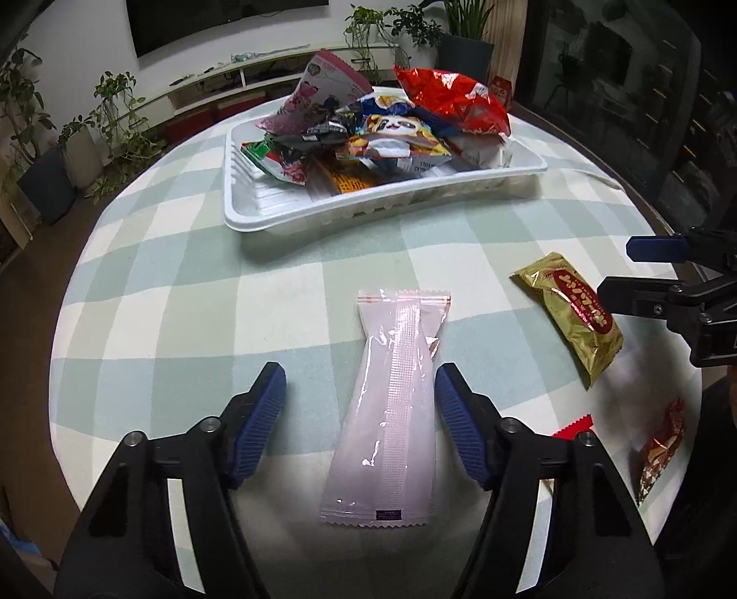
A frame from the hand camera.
What's the depth of the spot at (429, 288) in this frame? Tell me briefly.
Close to 15.6 cm.
What's the as-the-crow-flies distance from the spot at (323, 329) to the spot at (130, 246)? Tell me briefly.
About 19.4 cm.
quick q: the spot at (323, 329) under 6 cm from the cam?
no
The spot at (265, 461) closer than the spot at (450, 285)?
yes
Is the spot at (342, 296) at less than 30 cm from the camera?
yes
